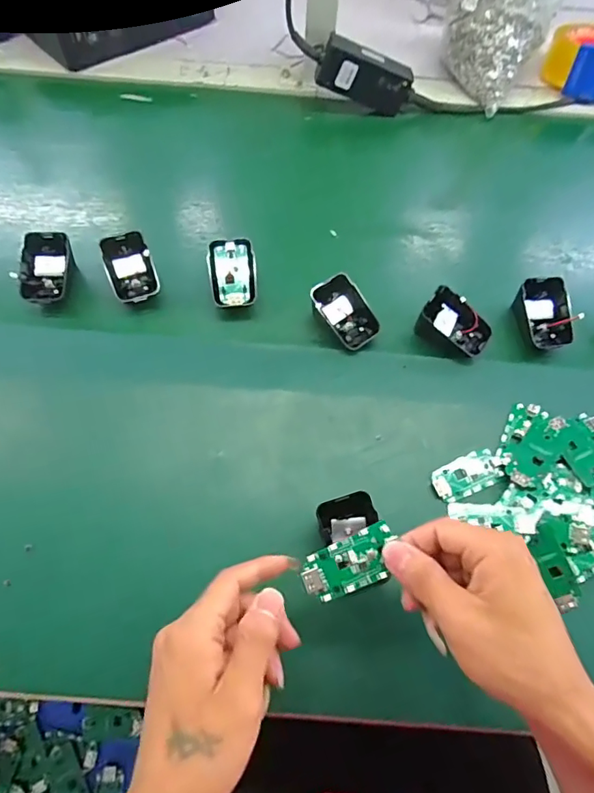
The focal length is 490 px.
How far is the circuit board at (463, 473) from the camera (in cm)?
41.6
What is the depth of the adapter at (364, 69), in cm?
60.8
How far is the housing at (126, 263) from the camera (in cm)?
48.5
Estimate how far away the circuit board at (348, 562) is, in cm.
30.6
